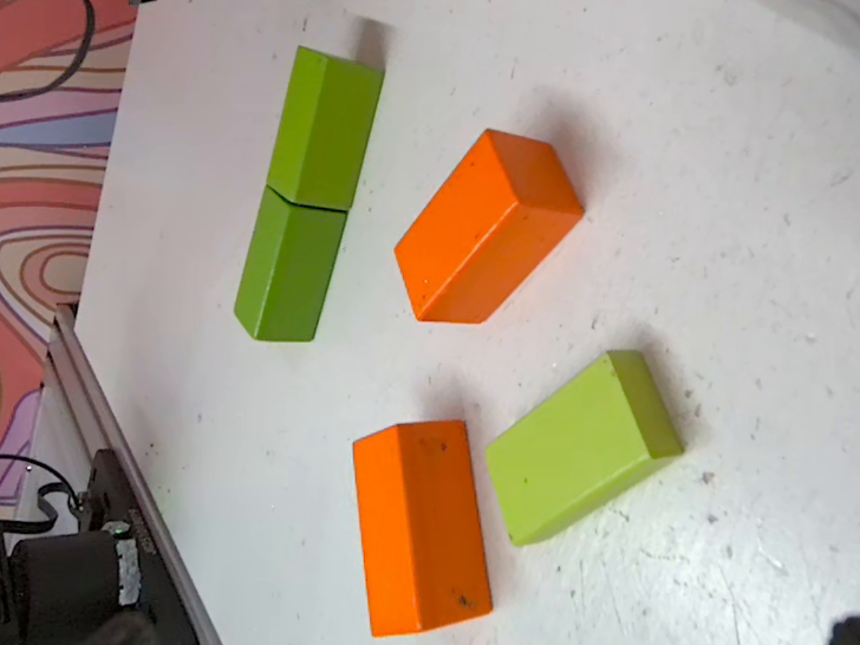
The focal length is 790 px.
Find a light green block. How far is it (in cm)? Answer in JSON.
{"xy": [594, 438], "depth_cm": 22.0}
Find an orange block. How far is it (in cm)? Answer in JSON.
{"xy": [501, 213], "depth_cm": 23.9}
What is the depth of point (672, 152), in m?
0.230
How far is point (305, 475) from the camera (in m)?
0.364
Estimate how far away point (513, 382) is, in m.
0.269
